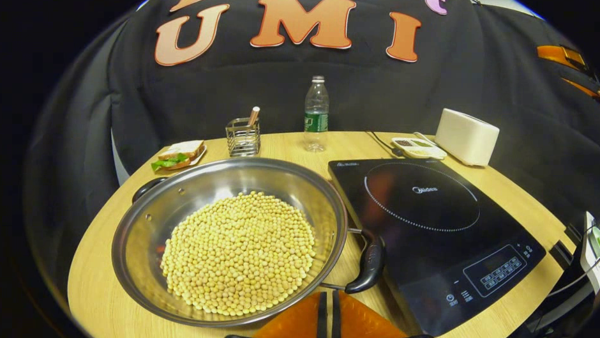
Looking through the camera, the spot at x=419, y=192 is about 26.8 centimetres away.
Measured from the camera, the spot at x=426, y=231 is 19.4 centimetres away.
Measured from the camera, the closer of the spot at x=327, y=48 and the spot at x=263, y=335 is the spot at x=263, y=335.
